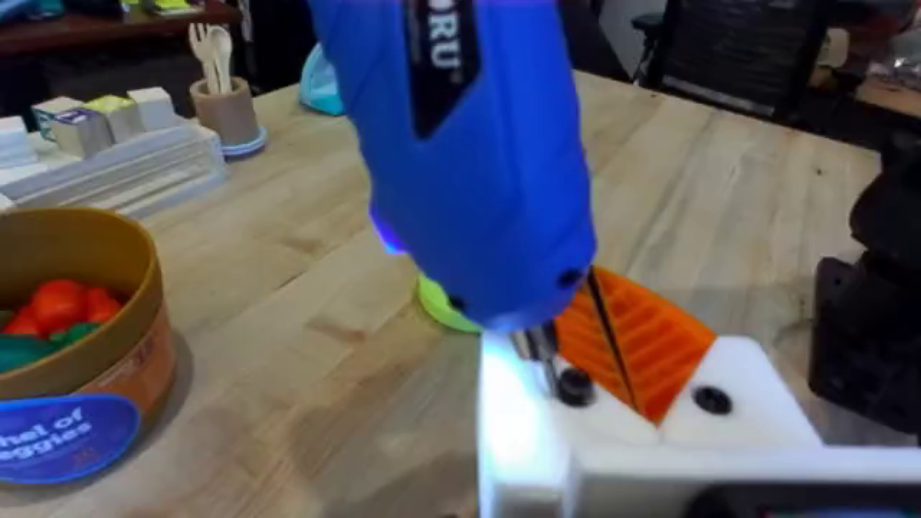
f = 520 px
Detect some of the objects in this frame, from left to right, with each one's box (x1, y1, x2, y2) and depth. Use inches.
1. round wooden barrel container: [0, 209, 176, 483], 9.7 in
2. red toy vegetable: [3, 306, 43, 338], 11.3 in
3. red toy vegetable: [30, 279, 88, 335], 11.5 in
4. small white box: [32, 96, 82, 141], 17.4 in
5. green toy vegetable: [50, 322, 101, 348], 10.9 in
6. small white box: [52, 108, 114, 158], 17.3 in
7. red toy vegetable: [85, 288, 121, 324], 12.2 in
8. small white box: [85, 95, 144, 142], 18.4 in
9. small white box: [128, 88, 178, 131], 19.2 in
10. wooden fork: [189, 23, 219, 94], 21.7 in
11. brown utensil cup: [190, 76, 259, 147], 21.8 in
12. lime green round object: [419, 273, 481, 332], 15.7 in
13. black office chair: [633, 0, 835, 122], 62.3 in

